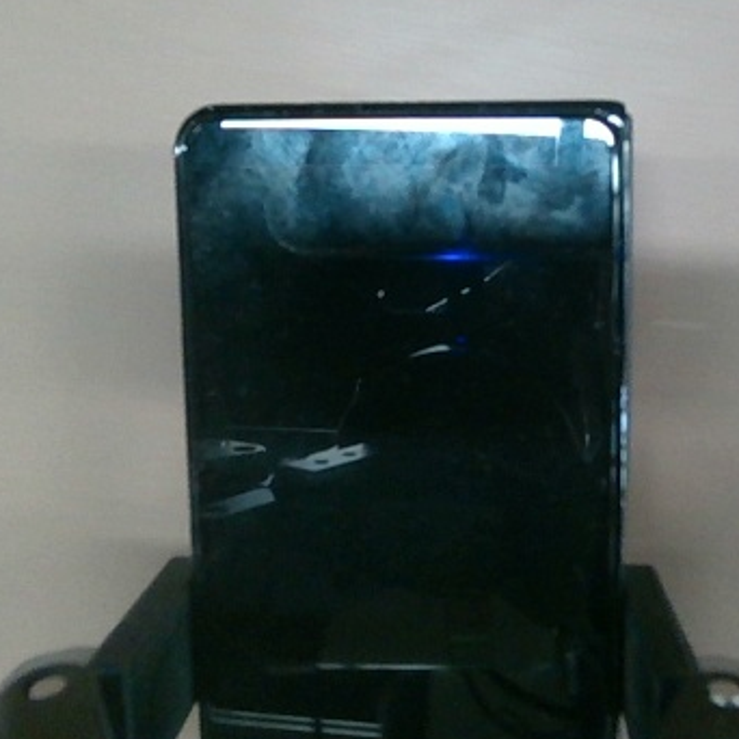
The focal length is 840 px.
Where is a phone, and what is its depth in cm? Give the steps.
Position in the image: (405, 271)
Edges: (189, 453), (625, 453)
Apparent size = 625 − 189 = 436 px
True size ≈ 6.7 cm
Depth = focal length × true size / apparent size = 840 × 6.7 / 436 = 12.9 cm
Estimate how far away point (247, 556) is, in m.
0.130
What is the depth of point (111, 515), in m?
0.182
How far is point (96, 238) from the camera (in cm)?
17.5
